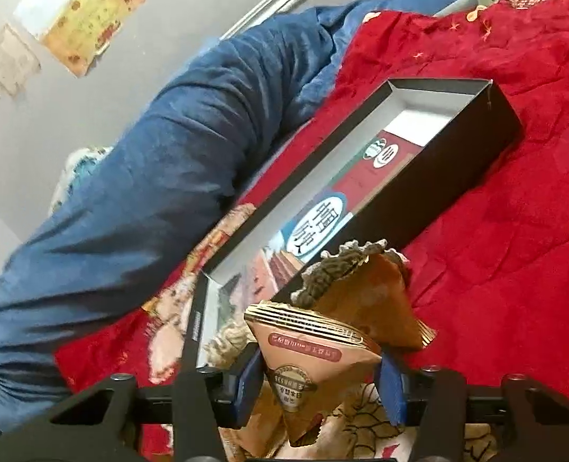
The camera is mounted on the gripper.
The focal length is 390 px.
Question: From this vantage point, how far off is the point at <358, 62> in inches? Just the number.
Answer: 27.6

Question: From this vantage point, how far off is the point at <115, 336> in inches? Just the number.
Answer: 26.4

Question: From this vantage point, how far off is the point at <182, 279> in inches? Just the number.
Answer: 26.5

